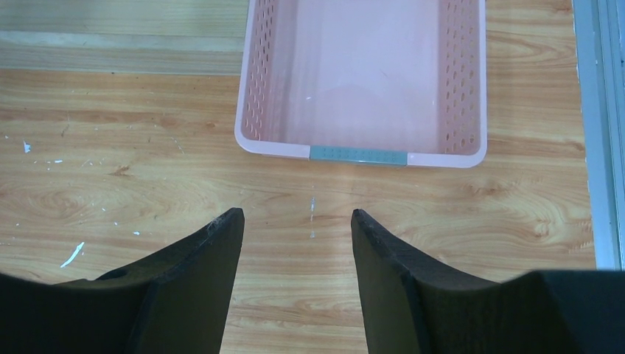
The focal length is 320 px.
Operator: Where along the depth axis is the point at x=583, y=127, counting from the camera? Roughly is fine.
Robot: about 0.34 m
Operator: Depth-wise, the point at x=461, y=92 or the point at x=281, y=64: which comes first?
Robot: the point at x=461, y=92
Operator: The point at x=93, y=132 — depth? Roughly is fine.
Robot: about 0.36 m
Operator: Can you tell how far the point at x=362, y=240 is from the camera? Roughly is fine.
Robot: about 0.12 m
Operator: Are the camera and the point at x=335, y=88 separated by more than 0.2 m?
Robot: yes
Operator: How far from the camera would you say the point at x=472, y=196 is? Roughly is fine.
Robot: about 0.33 m
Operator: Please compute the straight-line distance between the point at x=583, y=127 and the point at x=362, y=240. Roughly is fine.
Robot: about 0.37 m
